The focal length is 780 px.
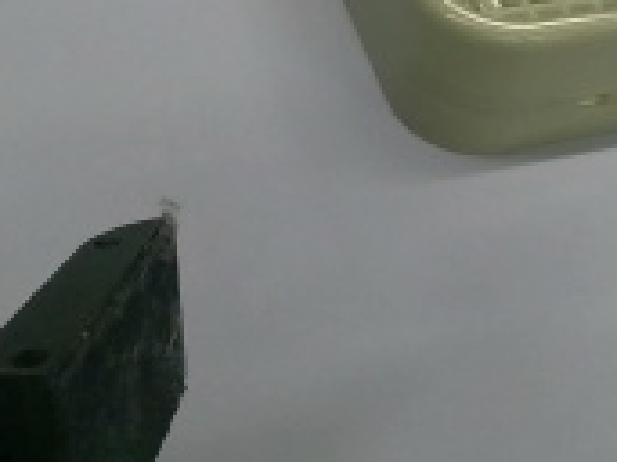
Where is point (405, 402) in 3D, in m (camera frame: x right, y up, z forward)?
(0.018, -0.031, 0.139)

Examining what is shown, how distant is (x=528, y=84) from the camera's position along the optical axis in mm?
161

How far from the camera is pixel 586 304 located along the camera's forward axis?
6.00 inches

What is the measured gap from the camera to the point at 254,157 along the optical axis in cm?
17.1

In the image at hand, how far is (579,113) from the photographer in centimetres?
17.1

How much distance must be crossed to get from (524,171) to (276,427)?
0.263 ft

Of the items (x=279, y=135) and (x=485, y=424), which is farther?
(x=279, y=135)

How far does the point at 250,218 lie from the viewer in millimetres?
161

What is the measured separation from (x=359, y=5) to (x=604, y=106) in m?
0.06

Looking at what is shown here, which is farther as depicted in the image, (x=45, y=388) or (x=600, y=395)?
(x=600, y=395)

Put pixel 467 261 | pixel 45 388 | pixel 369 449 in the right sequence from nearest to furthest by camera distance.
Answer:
pixel 45 388, pixel 369 449, pixel 467 261

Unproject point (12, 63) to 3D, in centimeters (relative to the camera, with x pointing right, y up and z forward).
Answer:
(-6.8, 3.9, 18.3)

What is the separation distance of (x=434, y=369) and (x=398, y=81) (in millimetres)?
67

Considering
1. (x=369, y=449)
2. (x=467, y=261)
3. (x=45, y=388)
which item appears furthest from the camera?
(x=467, y=261)

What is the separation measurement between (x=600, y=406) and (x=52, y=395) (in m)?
0.11

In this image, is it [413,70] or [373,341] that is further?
[413,70]

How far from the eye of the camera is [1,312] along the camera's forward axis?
14.7cm

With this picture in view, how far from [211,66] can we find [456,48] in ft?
0.20

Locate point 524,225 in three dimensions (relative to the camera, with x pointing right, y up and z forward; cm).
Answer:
(4.6, 0.1, 16.3)

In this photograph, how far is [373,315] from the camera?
150 mm

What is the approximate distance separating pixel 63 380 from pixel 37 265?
0.09 meters

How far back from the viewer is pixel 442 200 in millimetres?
166

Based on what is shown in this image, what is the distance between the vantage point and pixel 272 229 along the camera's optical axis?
0.16 meters
